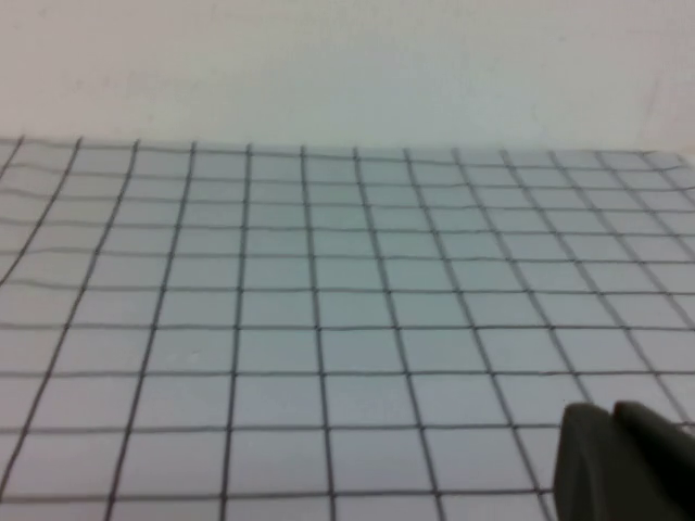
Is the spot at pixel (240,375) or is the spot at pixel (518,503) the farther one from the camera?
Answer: the spot at pixel (240,375)
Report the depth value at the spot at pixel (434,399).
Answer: 39.4 cm
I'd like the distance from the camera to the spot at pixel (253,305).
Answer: 44.9 cm
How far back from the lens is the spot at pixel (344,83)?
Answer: 63.4 cm
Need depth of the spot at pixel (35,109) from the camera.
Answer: 60.2 cm
